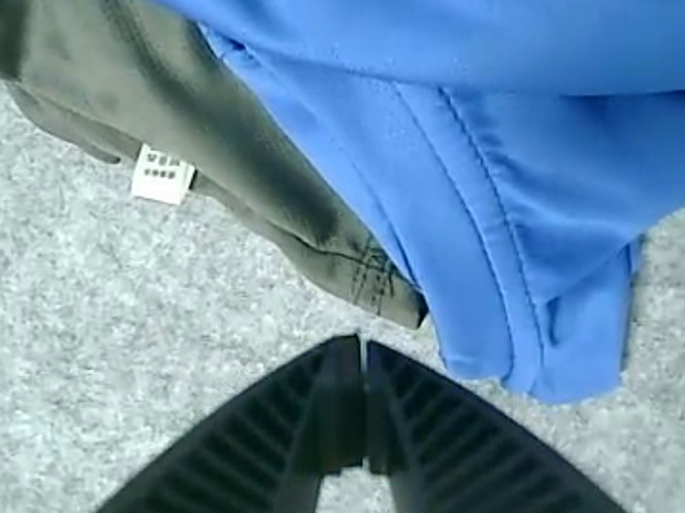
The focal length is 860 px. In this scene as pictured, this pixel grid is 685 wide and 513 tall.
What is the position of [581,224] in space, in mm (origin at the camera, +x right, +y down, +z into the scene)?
(55, -7, 195)

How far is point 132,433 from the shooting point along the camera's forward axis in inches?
10.71

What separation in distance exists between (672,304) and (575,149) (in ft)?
0.23

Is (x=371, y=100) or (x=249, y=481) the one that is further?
(x=371, y=100)

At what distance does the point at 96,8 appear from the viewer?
0.616 ft

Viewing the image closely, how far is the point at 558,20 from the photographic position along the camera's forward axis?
15.0 cm

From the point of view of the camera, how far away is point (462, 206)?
0.611 ft

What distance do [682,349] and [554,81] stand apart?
105 millimetres

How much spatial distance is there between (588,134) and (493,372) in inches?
2.73

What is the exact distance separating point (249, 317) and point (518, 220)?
0.308 ft

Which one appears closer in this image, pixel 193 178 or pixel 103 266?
pixel 193 178

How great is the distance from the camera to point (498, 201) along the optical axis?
7.38 inches

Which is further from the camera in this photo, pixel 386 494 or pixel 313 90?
pixel 386 494

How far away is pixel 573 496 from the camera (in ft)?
0.31

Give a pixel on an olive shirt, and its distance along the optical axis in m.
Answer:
[92,69], 0.204 m

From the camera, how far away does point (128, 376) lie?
26.7 centimetres

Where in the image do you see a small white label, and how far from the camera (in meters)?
(161,172), 0.228 meters

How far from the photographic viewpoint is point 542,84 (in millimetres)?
159

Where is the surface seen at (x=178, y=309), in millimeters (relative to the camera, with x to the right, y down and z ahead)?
(-48, 15, 258)
